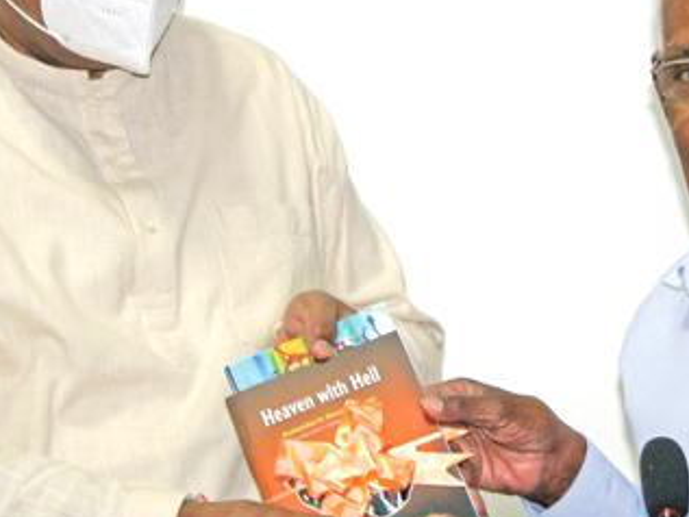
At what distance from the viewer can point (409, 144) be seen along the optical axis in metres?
3.92

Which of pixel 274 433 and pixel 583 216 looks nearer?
pixel 274 433

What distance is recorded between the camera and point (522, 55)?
12.8 feet

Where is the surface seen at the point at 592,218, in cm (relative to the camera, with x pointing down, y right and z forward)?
(-9, 53, 397)

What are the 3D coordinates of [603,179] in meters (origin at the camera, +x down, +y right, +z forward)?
(-0.17, 0.55, 3.96)

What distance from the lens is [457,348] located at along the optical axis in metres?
3.97

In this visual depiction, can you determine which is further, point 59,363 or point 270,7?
point 270,7

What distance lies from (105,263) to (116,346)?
0.12 m

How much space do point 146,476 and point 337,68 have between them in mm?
1405

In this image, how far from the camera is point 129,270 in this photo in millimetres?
2735

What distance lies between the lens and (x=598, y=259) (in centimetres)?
398

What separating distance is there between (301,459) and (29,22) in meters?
0.76

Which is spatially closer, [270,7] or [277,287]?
[277,287]

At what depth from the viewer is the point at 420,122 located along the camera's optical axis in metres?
3.92

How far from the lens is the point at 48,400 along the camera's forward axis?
2675 millimetres

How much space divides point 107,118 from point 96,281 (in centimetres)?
27

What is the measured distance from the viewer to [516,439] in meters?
2.93

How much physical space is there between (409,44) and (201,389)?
1.37m

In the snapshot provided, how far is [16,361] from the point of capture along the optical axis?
266cm

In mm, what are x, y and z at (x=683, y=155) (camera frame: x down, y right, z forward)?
(-148, 486, 2641)

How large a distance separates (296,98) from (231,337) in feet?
1.58
